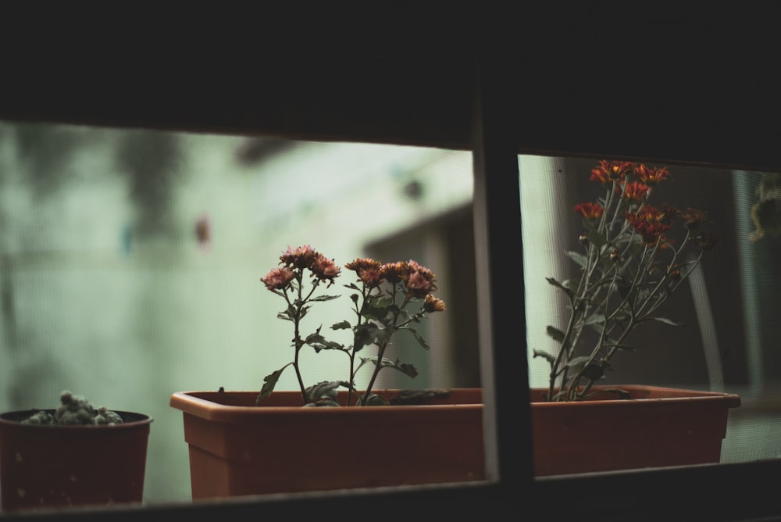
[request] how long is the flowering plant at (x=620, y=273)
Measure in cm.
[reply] Roughly 24.6 cm
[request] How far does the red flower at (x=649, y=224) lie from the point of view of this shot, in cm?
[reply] Roughly 95.3 cm
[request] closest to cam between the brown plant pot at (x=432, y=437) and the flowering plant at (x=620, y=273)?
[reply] The brown plant pot
